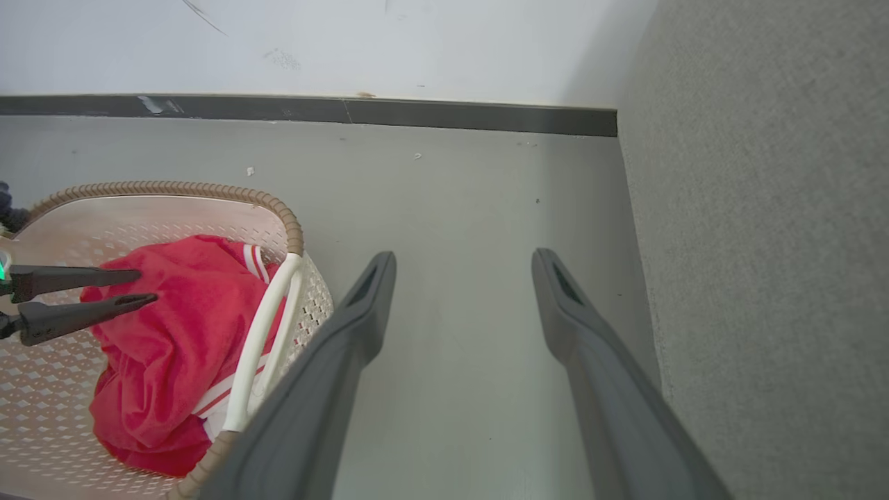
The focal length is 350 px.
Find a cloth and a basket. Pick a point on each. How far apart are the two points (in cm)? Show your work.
Cloth: at (171, 342), depth ≈ 25.8 cm
Basket: at (94, 221), depth ≈ 31.0 cm
Offset across the image ≈ 15.5 cm
Depth offset = 31.0 - 25.8 = 5.2 cm
Straight-line distance = sqrt(offset across the image^2 + depth offset^2) = sqrt(15.5^2 + 5.2^2) = 16.3 cm
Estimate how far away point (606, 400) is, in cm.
6.2
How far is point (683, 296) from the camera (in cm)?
20.5
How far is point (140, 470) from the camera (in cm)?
26.3
